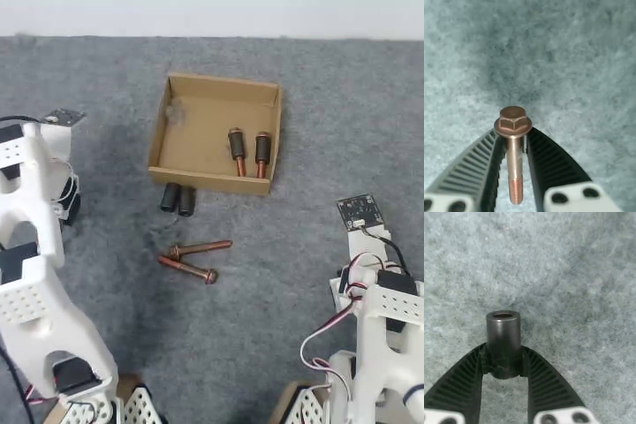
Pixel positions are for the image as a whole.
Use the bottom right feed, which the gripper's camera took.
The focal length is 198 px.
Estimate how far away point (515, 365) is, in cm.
11.1
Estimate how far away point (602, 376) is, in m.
0.136
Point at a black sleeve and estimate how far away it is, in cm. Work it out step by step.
Pixel: (503, 339)
Opposite edges: (502, 310), (505, 378)
Span in the image = sqrt((505 - 502)^2 + (378 - 310)^2) = 68 px
Real span: about 3.8 cm
Depth = focal length * real span / span in the image = 198 * 3.8 / 68 = 11.1 cm
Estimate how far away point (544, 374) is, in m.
0.098
